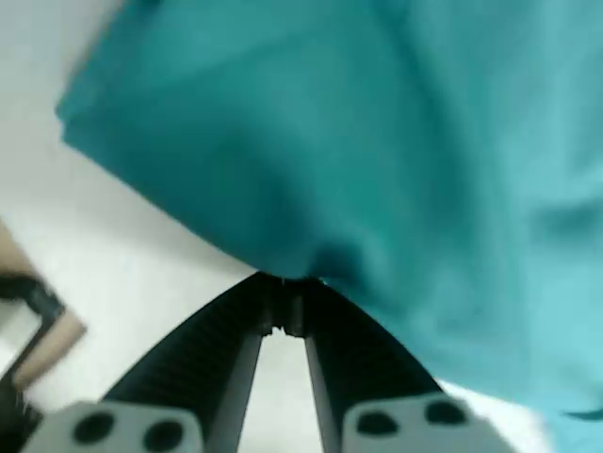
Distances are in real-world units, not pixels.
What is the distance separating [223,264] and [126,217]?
28 millimetres

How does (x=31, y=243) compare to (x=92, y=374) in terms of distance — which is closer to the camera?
(x=31, y=243)

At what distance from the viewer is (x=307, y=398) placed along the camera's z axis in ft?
0.505

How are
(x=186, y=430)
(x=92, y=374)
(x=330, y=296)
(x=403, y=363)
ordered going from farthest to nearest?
(x=92, y=374), (x=330, y=296), (x=403, y=363), (x=186, y=430)

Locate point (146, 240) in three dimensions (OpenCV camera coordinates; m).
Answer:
(-0.043, 0.003, 0.111)

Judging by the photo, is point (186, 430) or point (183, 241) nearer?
point (186, 430)

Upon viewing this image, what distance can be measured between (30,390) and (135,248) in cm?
9.4

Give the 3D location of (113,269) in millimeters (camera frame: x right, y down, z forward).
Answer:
(-54, 12, 117)

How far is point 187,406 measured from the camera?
8.2 cm

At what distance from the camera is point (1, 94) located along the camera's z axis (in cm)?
8.6

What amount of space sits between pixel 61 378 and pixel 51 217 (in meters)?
0.079

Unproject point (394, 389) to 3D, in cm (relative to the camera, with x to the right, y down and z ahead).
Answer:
(1.7, 3.3, 8.6)

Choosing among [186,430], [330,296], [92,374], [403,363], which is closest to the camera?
[186,430]

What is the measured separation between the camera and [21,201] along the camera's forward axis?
0.104 metres

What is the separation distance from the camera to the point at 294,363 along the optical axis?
14.2 centimetres

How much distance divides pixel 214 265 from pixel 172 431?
5.2 centimetres

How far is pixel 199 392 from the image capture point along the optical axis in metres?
0.086

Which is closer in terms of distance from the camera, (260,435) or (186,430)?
(186,430)

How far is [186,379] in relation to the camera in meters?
0.088

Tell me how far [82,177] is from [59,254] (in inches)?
1.04

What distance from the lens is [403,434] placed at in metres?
0.072

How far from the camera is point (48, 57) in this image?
8.3cm

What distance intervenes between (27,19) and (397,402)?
9.9cm
